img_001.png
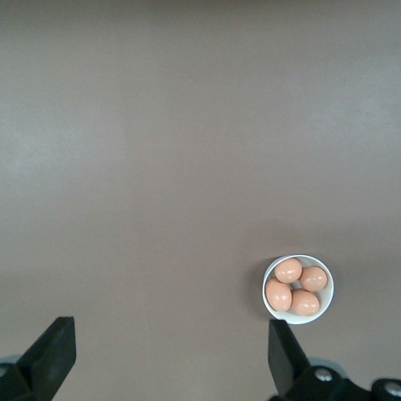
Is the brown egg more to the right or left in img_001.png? Right.
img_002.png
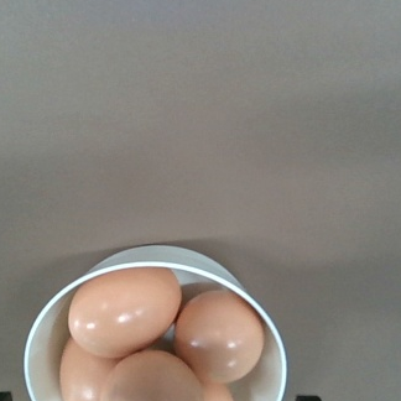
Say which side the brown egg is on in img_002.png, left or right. Left.
